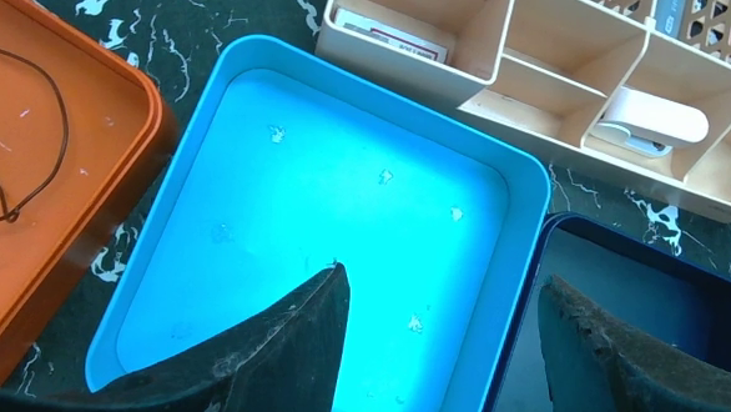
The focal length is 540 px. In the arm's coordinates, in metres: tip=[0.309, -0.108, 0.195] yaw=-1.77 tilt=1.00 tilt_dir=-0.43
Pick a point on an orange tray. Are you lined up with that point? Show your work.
Orange tray: at (6, 269)
Going straight down, the gripper lands at: (340, 266)
Gap right in the picture ≈ -0.164 m
Gap up in the picture ≈ 0.000 m
Picture right, in the arm's axes = (cos(yaw), sin(yaw)) = (cos(-1.77), sin(-1.77)) = (-0.198, -0.980)
Picture up, in the arm's axes = (-sin(yaw), cos(yaw)) = (0.980, -0.198)
Move = gap right × picture right + gap up × picture up = -0.164 × (-0.198, -0.980) + 0.000 × (0.980, -0.198) = (0.032, 0.161) m
New position = tip + move = (0.309, -0.108) + (0.032, 0.161) = (0.341, 0.053) m
Distance to move = √(0.032² + 0.161²) = 0.164 m
Lined up (within 0.02 m)? 0.164 ≥ 0.02, so no
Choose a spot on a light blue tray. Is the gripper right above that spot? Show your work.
Light blue tray: at (326, 175)
Going straight down, the gripper lands at: (340, 266)
Gap right in the picture ≈ -0.010 m
Gap up in the picture ≈ 0.053 m
Picture right, in the arm's axes = (cos(yaw), sin(yaw)) = (cos(-1.77), sin(-1.77)) = (-0.198, -0.980)
Picture up, in the arm's axes = (-sin(yaw), cos(yaw)) = (0.980, -0.198)
Move = gap right × picture right + gap up × picture up = -0.010 × (-0.198, -0.980) + 0.053 × (0.980, -0.198) = (0.054, -0.001) m
New position = tip + move = (0.309, -0.108) + (0.054, -0.001) = (0.363, -0.109) m
Distance to move = √(0.054² + (-0.001)²) = 0.054 m
Lined up (within 0.02 m)? 0.054 ≥ 0.02, so no
